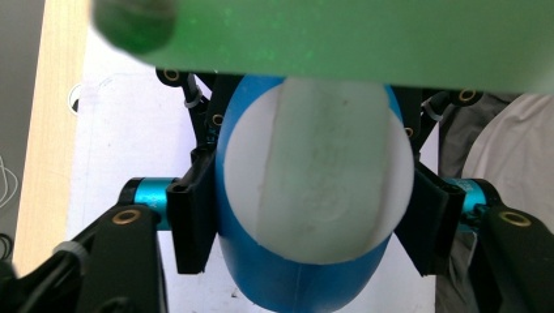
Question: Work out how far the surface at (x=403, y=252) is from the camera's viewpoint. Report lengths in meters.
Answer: 0.363 meters

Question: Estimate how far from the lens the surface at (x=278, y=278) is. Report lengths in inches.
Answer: 3.2 inches

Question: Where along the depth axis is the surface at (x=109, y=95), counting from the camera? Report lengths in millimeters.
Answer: 399 millimeters

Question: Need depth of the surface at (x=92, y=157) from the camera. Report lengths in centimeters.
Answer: 39.3 centimeters

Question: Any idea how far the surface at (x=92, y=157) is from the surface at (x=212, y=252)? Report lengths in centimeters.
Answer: 21.5 centimeters

